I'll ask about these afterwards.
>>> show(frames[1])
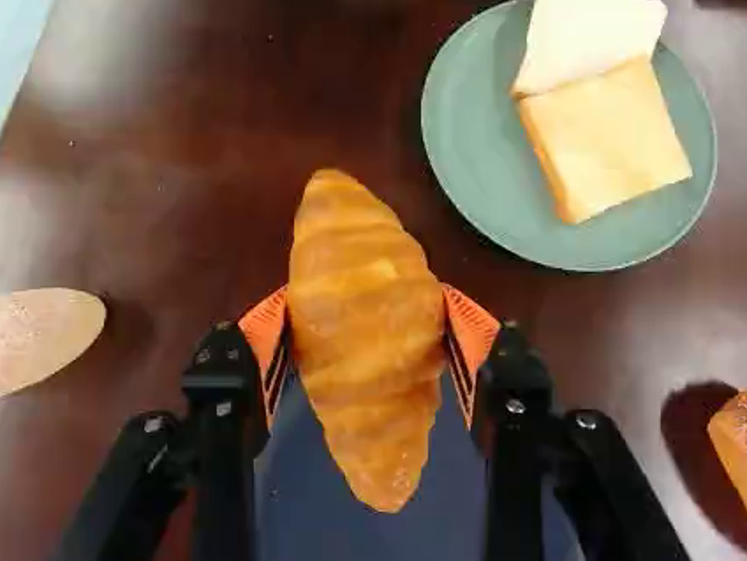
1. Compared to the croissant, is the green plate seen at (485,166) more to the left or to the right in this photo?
Right.
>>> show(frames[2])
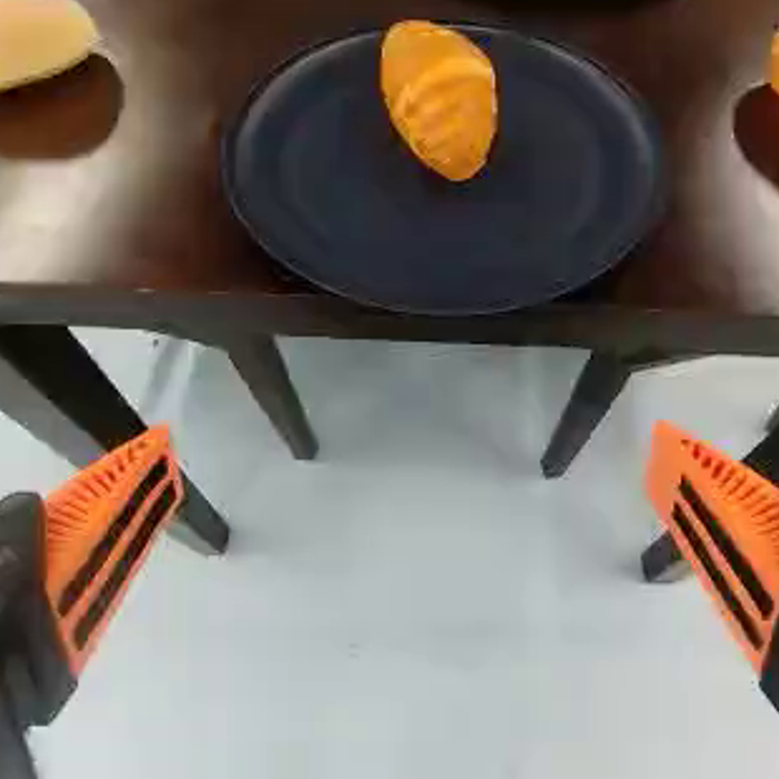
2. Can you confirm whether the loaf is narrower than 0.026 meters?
No.
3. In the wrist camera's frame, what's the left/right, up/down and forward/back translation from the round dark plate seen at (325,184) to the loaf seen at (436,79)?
0.063 meters to the right; 0.057 meters up; 0.011 meters back.
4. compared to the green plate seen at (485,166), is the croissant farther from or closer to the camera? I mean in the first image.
Closer.
